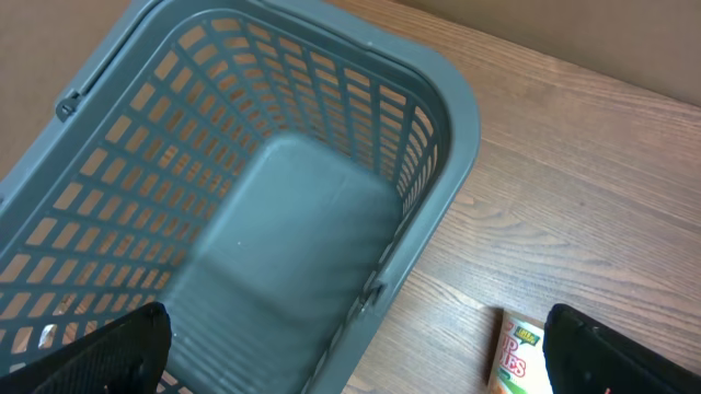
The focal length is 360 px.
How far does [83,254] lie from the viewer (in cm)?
33.3

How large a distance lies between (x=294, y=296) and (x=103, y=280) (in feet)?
0.72

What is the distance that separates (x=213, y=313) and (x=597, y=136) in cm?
59.5

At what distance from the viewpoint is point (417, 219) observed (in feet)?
0.72

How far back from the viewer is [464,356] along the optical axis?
45.5cm

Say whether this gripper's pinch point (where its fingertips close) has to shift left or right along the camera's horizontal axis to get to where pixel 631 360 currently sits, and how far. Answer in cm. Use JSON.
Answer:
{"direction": "right", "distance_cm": 5.0}

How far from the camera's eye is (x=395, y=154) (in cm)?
38.6

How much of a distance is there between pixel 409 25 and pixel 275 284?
456 millimetres

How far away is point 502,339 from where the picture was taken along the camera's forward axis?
43.8cm

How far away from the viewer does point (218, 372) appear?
1.529 feet

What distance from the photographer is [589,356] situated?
0.06 metres

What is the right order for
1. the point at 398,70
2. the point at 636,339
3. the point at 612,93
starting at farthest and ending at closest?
the point at 612,93 > the point at 636,339 > the point at 398,70

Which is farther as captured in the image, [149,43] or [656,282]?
[656,282]

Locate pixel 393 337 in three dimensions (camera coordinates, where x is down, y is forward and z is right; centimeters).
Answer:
(18.5, 47.0, 5.4)

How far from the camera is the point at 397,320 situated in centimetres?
47.5

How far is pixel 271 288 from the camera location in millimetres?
486

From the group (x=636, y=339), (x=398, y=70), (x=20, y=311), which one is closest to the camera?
(x=398, y=70)

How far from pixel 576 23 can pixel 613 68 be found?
0.307ft

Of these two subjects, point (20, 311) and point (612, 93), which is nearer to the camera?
point (20, 311)

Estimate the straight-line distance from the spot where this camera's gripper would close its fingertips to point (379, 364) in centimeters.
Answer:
41.4

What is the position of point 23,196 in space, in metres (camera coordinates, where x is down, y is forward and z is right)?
(-0.001, 0.253, -0.236)

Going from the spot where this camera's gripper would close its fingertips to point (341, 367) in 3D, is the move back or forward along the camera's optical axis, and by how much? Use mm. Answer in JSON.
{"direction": "forward", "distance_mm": 108}

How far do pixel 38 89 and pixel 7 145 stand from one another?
0.10 meters

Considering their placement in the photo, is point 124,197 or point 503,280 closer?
point 124,197

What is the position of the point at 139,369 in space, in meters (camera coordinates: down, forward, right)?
(0.036, 0.074, -0.045)

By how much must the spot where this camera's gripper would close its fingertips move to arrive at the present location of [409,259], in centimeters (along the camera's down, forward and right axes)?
(0.3, 11.9, 3.5)

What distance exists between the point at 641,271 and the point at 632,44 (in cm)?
29.8
